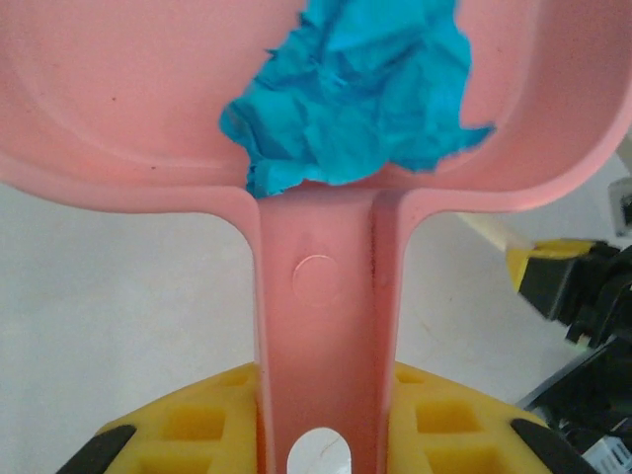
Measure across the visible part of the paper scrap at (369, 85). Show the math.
Physical size ≈ 5.9 cm
Opposite edges: (223, 109), (470, 69)
Size in pixels = √((470 − 223)² + (109 − 69)²) = 250 px
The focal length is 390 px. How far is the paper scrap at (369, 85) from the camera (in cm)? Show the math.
Depth = focal length × physical size / size in pixels = 390 × 5.9 / 250 = 9.2 cm
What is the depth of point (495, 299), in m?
0.47
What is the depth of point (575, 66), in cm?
9.2
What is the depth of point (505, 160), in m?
0.10
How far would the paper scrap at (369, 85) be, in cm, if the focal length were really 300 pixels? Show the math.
Depth = focal length × physical size / size in pixels = 300 × 5.9 / 250 = 7.1 cm
